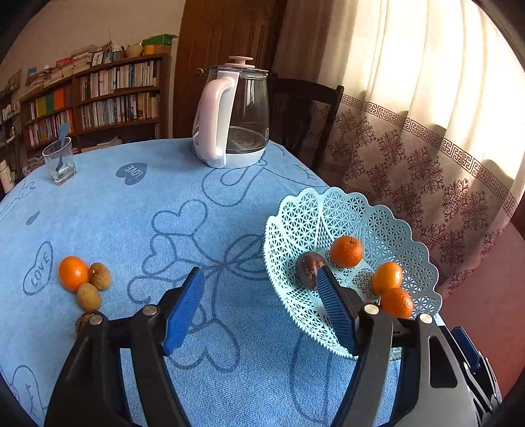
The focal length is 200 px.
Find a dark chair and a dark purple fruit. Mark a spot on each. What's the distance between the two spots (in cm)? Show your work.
Dark chair: pixel (305, 112), depth: about 97.4 cm
Dark purple fruit: pixel (307, 268), depth: about 18.7 cm
Gap across the image: about 64.7 cm
Depth gap = 97.4 - 18.7 = 78.7 cm
Straight-line distance = sqrt(gap across the image^2 + depth gap^2) = sqrt(64.7^2 + 78.7^2) = 101.9 cm
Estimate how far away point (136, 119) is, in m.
1.233
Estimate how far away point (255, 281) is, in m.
0.198
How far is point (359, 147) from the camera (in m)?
0.765
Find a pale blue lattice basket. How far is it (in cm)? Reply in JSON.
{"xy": [341, 210], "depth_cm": 25.9}
